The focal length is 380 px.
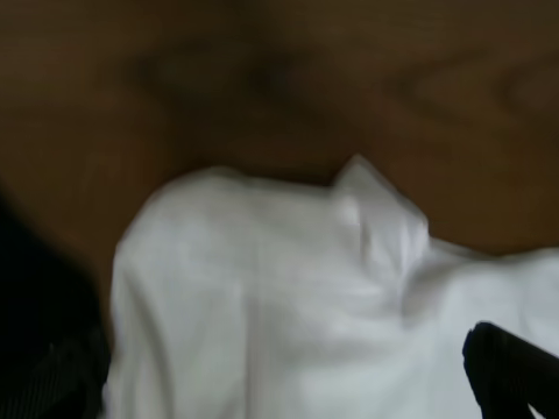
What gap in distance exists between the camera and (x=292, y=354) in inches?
10.20

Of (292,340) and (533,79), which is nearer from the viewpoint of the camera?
(292,340)

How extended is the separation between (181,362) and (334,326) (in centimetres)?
10.5

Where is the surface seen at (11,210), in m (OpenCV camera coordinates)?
(-0.173, 0.000, 0.246)

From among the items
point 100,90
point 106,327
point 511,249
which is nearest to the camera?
point 106,327

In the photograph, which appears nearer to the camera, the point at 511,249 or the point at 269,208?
the point at 269,208

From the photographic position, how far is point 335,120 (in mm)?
286

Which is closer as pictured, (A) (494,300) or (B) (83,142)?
(B) (83,142)

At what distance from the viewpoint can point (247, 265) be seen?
262mm

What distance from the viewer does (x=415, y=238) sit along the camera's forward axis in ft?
0.93

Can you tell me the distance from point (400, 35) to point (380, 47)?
0.02 m

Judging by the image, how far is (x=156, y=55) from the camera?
0.905 feet

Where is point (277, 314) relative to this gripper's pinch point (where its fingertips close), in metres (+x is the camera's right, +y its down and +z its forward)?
(-0.002, 0.039, 0.166)

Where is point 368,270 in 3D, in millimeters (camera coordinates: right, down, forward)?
(65, 44, 274)

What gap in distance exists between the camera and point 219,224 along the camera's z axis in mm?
263

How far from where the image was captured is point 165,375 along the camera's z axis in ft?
0.78

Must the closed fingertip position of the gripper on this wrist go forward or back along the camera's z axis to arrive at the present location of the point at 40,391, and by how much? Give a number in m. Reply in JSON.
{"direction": "back", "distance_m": 0.025}

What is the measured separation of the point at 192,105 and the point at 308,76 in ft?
0.29

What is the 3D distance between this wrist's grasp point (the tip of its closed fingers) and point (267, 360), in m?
0.17

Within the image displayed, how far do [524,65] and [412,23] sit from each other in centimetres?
10.4

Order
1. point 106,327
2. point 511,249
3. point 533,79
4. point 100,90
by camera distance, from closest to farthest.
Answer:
point 106,327, point 100,90, point 511,249, point 533,79

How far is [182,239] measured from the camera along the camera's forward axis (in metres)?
0.25

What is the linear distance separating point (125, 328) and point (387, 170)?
0.706ft

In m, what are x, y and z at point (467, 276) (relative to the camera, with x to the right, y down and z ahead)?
(0.143, 0.051, 0.283)

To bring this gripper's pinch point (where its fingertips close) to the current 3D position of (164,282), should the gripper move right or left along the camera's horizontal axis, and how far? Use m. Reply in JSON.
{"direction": "left", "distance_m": 0.077}

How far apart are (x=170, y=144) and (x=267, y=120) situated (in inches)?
2.82

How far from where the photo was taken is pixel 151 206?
26.0 cm
